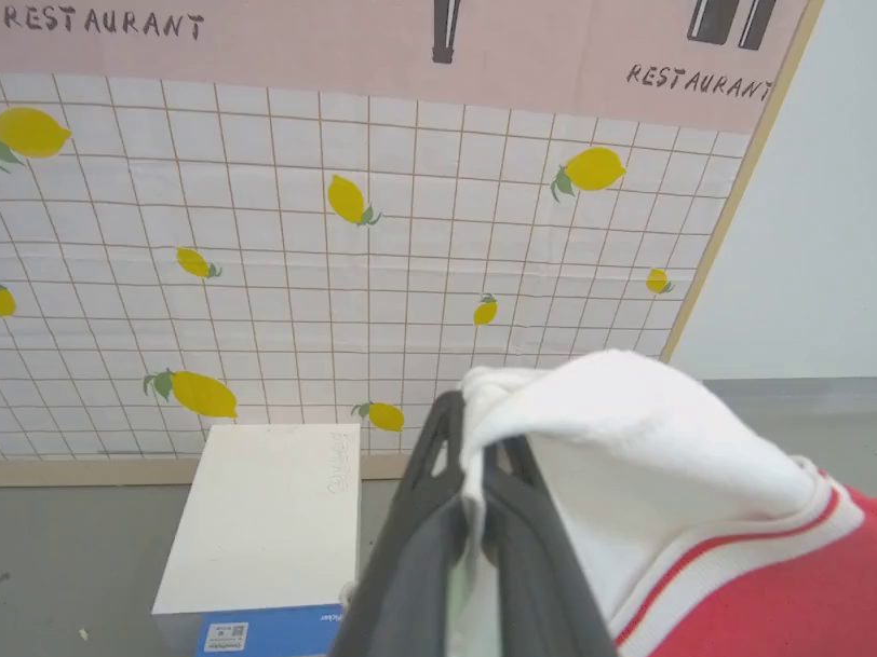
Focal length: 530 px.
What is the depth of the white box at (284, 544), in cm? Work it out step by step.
Physical size ≈ 22.9 cm
Opposite edges: (173, 544), (359, 544)
Size in the image = 359 − 173 = 186 px
Distance from the camera = focal length × physical size / size in the image = 530 × 22.9 / 186 = 65.3 cm
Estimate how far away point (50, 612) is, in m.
0.70
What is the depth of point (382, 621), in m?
0.06
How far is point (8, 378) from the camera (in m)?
0.69
